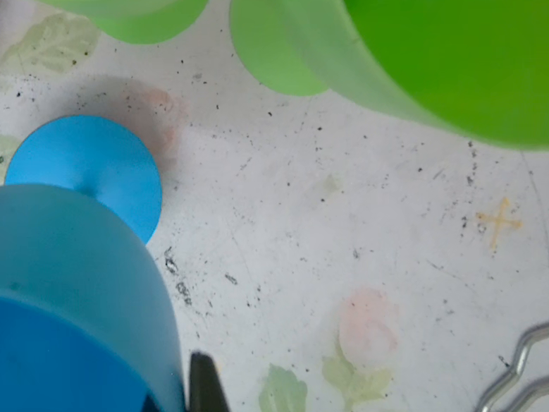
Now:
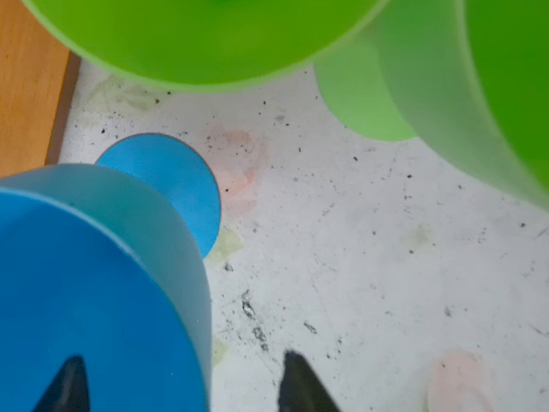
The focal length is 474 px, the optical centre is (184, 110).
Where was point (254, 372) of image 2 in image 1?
[179, 324]
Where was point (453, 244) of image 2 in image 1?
[359, 190]
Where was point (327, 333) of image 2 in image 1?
[247, 282]
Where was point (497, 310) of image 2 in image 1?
[398, 249]
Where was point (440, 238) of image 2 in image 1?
[347, 185]
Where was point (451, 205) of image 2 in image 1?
[357, 154]
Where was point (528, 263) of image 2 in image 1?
[425, 204]
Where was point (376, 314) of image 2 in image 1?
[292, 261]
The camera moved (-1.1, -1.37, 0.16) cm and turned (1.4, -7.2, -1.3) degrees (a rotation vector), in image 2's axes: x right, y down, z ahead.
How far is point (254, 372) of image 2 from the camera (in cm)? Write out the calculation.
Match in image 1: (179, 324)
Lens distortion: small, but non-square pixels can throw off triangulation
Depth ~ 25.3 cm
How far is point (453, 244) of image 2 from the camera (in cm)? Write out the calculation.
Match in image 1: (359, 190)
Lens distortion: small, but non-square pixels can throw off triangulation
Depth ~ 23.9 cm
